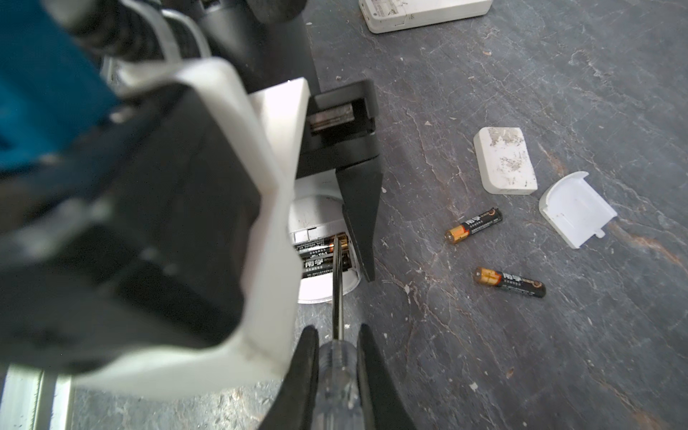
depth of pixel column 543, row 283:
6.7 in
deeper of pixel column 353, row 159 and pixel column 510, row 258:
pixel column 510, row 258
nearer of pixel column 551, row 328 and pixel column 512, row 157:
pixel column 551, row 328
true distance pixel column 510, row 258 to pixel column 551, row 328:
1.8 in
